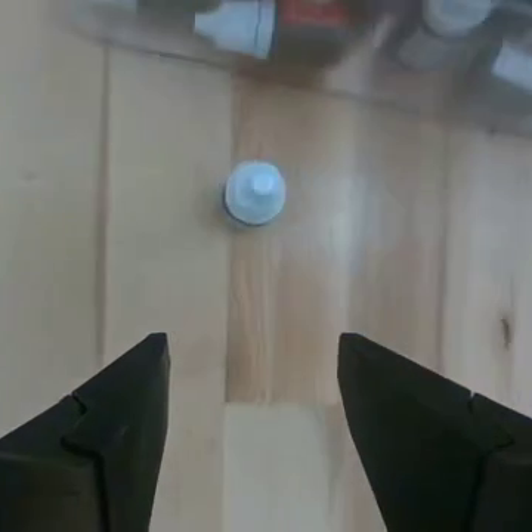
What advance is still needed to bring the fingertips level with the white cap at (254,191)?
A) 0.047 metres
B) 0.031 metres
B
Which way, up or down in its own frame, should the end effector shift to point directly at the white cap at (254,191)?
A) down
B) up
B
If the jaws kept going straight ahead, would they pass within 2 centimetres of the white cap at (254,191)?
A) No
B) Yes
A
